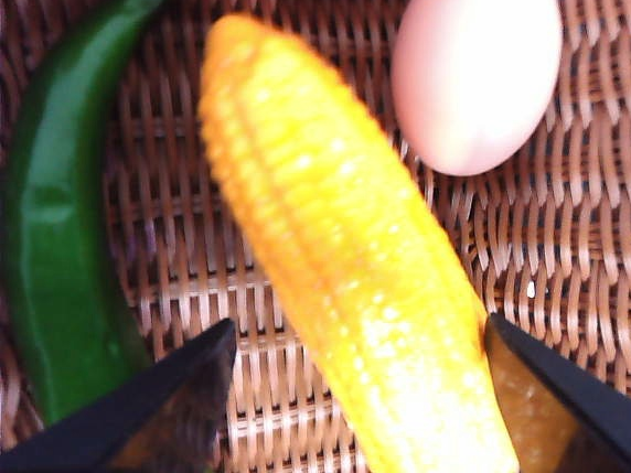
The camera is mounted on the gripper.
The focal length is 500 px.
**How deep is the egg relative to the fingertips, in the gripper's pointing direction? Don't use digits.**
three centimetres

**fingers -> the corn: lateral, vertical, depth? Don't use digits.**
zero centimetres left, then two centimetres up, then one centimetre back

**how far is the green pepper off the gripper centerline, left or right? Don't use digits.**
seven centimetres left

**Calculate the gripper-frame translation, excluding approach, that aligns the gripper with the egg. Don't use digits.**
three centimetres right, then six centimetres up

